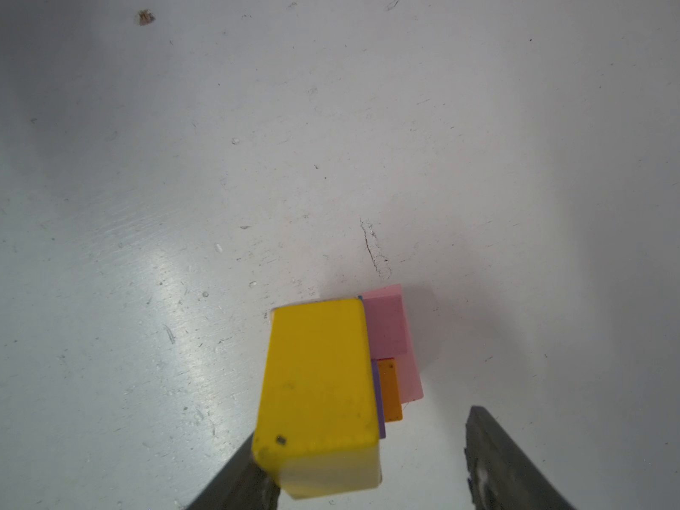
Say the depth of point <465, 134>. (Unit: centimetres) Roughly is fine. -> About 19 centimetres
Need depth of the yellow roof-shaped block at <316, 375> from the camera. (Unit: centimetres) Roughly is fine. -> About 8 centimetres
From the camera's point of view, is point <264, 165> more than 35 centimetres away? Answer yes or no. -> No
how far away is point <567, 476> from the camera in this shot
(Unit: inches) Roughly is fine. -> About 7 inches
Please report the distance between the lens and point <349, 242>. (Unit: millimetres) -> About 185 millimetres
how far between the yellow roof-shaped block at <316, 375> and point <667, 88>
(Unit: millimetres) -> About 304 millimetres
